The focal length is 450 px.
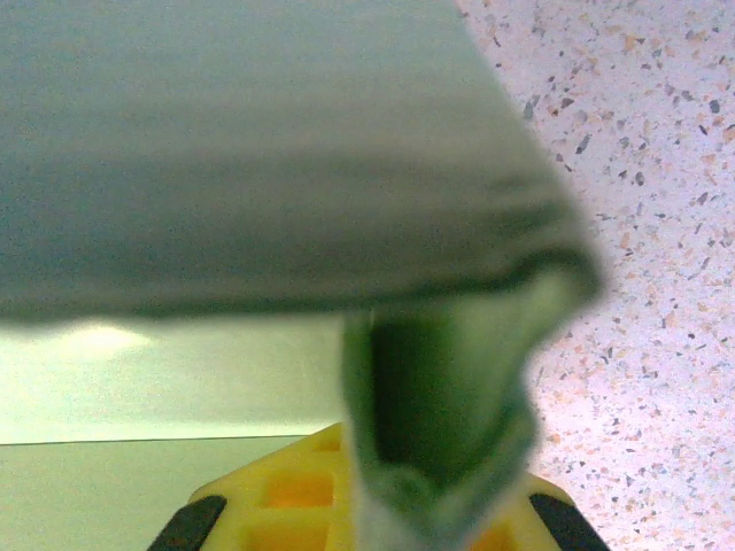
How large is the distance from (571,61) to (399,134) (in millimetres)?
44

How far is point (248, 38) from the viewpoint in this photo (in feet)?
0.308

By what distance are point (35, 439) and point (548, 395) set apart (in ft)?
0.446

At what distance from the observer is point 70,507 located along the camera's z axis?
122 millimetres

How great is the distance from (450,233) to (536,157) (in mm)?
27

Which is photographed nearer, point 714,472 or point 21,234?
point 21,234

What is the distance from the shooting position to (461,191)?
107mm

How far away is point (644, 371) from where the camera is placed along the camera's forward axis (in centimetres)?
12.5

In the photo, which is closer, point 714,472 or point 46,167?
point 46,167

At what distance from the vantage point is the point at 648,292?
12.0cm

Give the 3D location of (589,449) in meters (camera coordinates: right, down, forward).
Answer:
(0.064, 0.049, 0.129)

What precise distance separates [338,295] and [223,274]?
0.092ft

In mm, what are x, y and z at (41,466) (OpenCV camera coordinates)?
(-86, 49, 117)

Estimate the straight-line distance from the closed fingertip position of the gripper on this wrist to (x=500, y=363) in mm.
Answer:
42

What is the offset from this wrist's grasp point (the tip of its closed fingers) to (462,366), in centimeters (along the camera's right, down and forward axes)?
(2.2, -1.3, 1.8)

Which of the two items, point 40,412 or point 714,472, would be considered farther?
point 714,472

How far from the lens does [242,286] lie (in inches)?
4.27

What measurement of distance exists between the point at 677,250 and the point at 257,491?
0.117 meters

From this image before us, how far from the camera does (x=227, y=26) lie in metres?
0.093

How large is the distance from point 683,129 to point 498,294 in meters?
0.061

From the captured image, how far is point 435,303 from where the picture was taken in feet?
0.366

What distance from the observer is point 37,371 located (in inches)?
4.30

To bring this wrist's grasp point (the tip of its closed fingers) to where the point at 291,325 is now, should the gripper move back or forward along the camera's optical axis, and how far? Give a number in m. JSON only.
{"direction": "forward", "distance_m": 0.018}

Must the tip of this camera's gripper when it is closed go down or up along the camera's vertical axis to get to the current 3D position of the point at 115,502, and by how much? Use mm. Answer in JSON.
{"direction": "down", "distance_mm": 26}

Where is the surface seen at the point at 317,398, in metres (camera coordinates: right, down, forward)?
(-0.013, 0.031, 0.116)
